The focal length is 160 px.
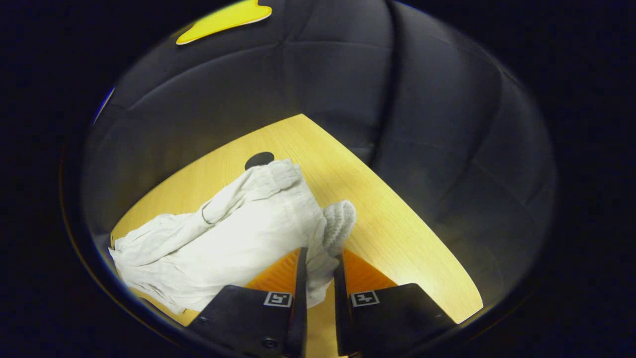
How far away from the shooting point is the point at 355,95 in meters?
0.316

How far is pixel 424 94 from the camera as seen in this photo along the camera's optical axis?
23.8cm

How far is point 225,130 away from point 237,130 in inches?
0.95

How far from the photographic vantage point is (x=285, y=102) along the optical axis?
0.914 feet

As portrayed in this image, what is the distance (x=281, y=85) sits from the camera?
249 millimetres

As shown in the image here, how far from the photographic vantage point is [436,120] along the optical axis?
25.7cm

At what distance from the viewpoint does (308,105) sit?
0.303 meters

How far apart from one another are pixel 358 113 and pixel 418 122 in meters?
0.151

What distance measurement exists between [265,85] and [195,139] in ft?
0.601

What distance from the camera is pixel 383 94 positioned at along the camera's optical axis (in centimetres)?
32.0

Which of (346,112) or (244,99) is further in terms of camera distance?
(346,112)

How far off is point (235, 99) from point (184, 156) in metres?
0.171

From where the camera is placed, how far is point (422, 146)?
0.315 metres

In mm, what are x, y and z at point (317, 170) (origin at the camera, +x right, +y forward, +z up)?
(-2, 202, 18)

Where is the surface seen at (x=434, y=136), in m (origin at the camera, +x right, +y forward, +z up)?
(0.269, 0.283, 0.121)

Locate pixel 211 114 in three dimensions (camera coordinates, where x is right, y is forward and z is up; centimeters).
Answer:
(-20.3, 22.4, 14.8)

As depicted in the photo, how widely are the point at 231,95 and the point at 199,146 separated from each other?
132 millimetres

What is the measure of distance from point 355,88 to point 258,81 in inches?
8.56

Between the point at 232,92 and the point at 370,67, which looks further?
the point at 370,67

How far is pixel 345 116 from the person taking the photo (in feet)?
1.146
